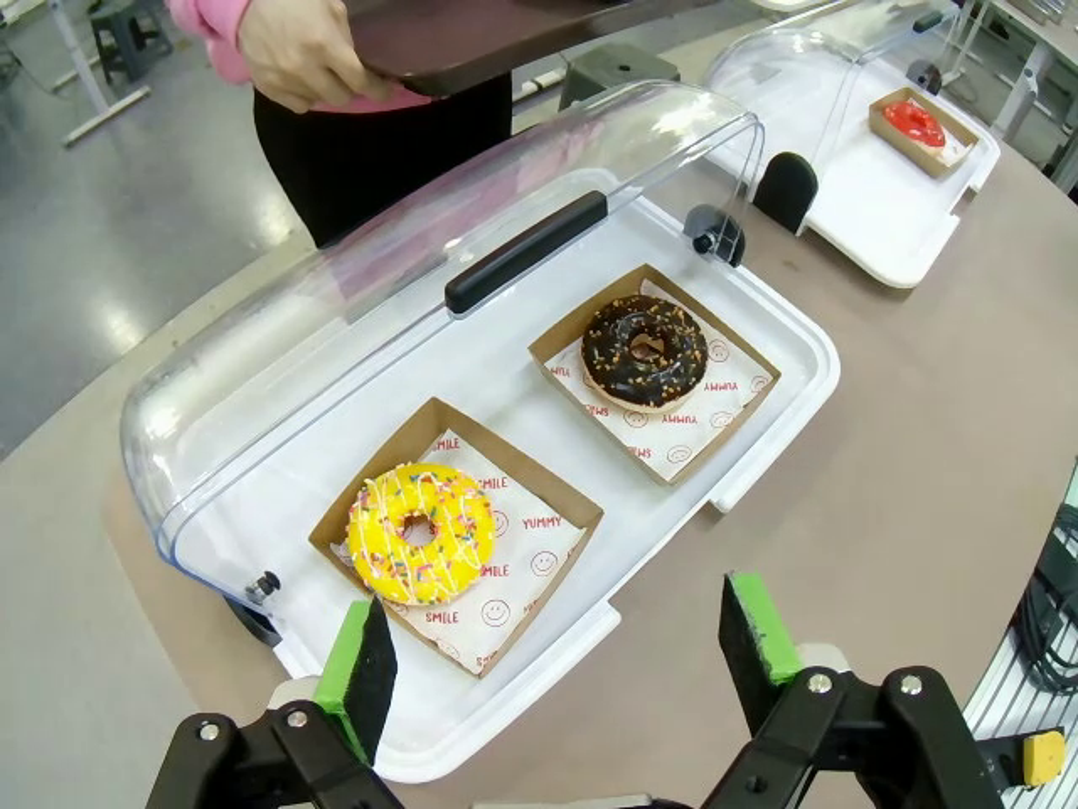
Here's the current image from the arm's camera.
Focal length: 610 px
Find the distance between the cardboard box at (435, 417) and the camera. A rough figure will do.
That's 41 cm.
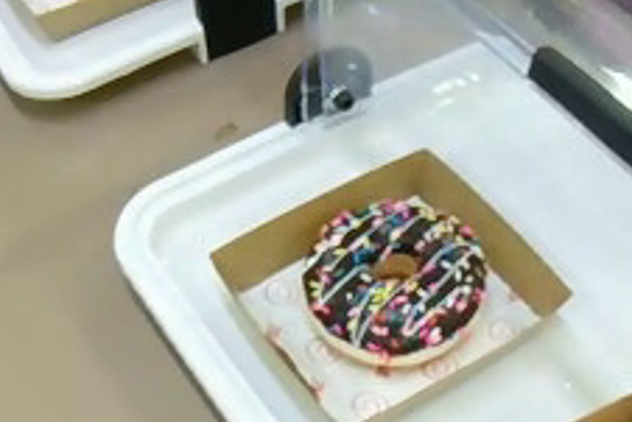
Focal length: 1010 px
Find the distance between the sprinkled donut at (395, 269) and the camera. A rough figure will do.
That's 51 cm.
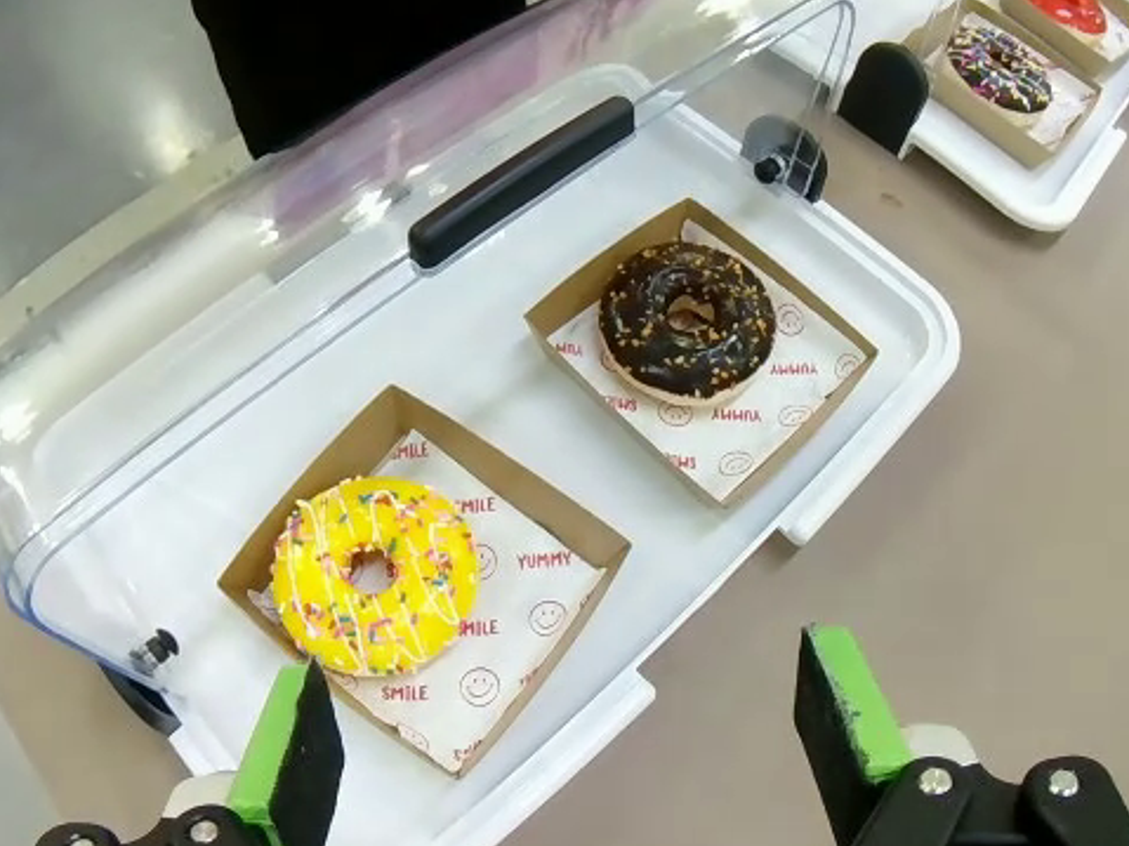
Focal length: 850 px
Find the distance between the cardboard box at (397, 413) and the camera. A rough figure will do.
That's 41 cm.
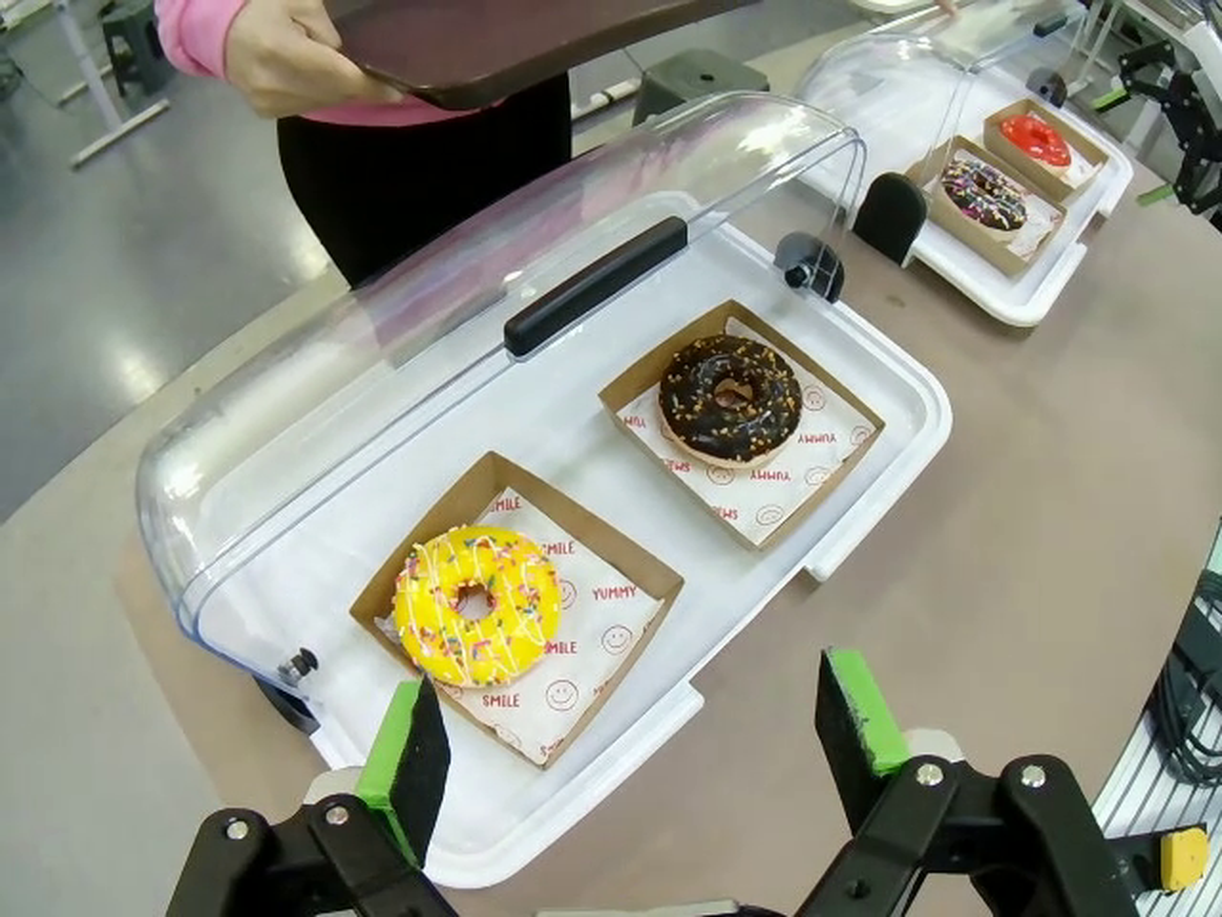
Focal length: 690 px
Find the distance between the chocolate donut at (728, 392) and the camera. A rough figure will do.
That's 44 cm.
